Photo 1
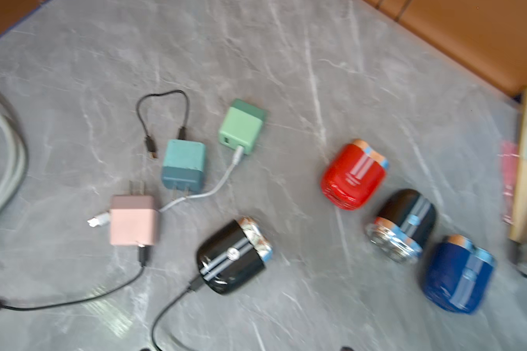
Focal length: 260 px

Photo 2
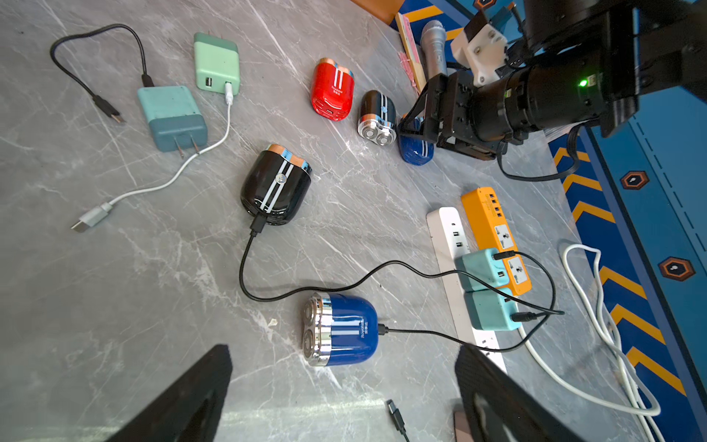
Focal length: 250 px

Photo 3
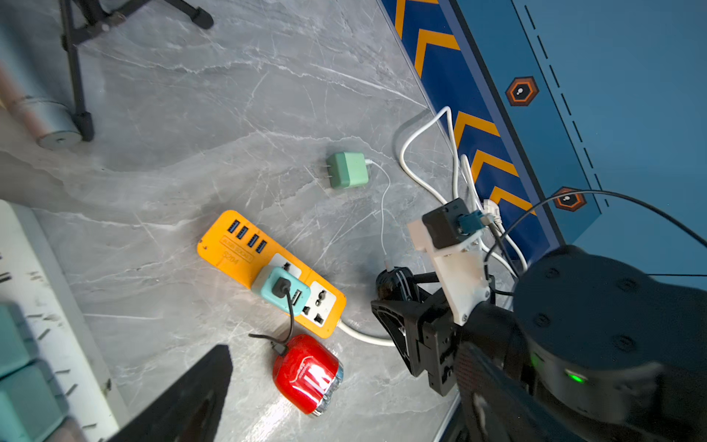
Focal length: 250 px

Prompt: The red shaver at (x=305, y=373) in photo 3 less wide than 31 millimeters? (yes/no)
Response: No.

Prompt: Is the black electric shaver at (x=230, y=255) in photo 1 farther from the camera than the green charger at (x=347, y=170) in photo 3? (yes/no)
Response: No.

